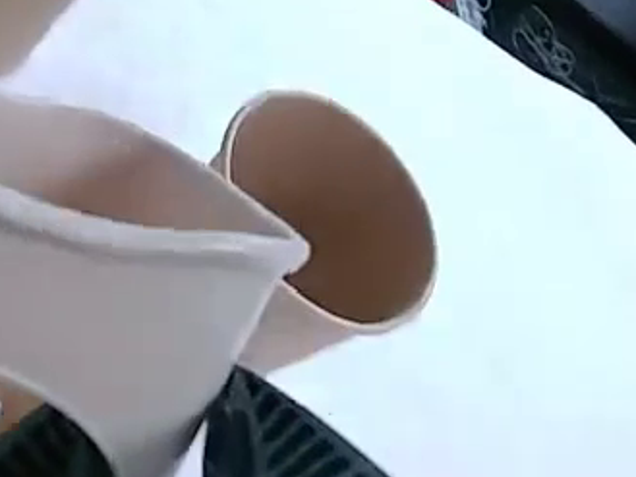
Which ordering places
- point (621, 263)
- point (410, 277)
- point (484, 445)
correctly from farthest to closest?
point (621, 263) > point (484, 445) > point (410, 277)

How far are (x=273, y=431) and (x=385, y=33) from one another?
386 mm

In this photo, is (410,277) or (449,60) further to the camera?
(449,60)

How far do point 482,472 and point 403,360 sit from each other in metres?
0.054

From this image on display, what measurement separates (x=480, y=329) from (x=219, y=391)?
297mm

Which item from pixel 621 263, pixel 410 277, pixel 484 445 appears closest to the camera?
pixel 410 277

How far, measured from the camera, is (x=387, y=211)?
0.269 m

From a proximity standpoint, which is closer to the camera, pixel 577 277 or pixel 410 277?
pixel 410 277

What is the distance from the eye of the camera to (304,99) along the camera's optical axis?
0.848ft

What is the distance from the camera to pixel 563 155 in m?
0.531

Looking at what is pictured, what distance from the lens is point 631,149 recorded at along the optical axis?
59.2 cm

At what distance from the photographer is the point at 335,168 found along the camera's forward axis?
0.274 meters

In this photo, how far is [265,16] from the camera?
414 millimetres

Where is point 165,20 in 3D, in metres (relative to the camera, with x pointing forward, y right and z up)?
(0.367, -0.064, 0.092)

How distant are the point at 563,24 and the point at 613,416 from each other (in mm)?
1880

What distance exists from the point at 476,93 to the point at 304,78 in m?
0.131

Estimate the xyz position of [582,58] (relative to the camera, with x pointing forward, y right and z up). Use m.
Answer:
(2.224, 0.625, 0.430)

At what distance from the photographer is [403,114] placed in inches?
17.65

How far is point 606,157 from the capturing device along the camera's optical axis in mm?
562

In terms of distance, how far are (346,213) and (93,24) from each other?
0.138 m

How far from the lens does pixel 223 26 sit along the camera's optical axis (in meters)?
0.390

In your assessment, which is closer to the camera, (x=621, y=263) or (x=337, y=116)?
(x=337, y=116)

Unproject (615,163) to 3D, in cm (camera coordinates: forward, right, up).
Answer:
(56.7, 17.9, 4.6)
